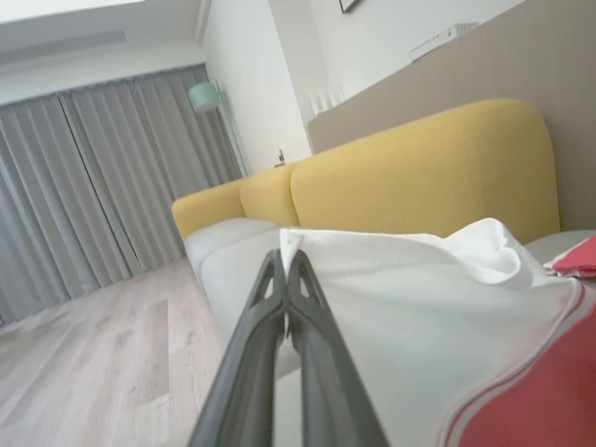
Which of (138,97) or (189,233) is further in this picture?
(138,97)

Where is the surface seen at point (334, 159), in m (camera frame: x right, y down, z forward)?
(0.147, -0.261, 1.262)

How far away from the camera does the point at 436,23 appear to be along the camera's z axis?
1.26 metres

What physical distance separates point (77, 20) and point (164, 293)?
7.966 ft

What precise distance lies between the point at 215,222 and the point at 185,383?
1806 millimetres

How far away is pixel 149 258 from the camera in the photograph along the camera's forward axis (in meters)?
3.34

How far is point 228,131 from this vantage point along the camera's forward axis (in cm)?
357.0

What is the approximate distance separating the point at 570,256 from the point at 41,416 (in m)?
1.76

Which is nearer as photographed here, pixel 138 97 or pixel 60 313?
pixel 60 313

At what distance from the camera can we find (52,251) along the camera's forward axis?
2.95 meters

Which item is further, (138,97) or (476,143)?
(138,97)

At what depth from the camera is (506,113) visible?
28.69 inches

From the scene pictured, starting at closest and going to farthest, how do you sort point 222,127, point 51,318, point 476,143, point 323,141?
point 476,143
point 323,141
point 51,318
point 222,127

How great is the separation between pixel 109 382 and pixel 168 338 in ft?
1.07

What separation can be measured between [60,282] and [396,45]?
3.62 meters

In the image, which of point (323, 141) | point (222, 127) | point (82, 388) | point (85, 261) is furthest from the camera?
point (222, 127)

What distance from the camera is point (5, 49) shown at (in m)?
2.46

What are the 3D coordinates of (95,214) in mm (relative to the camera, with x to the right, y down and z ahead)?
(-2149, -98, 3107)

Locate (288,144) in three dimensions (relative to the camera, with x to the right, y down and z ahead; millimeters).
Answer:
(-68, -571, 2229)

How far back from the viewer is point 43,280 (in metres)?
2.92

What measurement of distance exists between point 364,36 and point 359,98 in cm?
45.4

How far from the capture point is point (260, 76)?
2.27m

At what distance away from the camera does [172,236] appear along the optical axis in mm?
3438
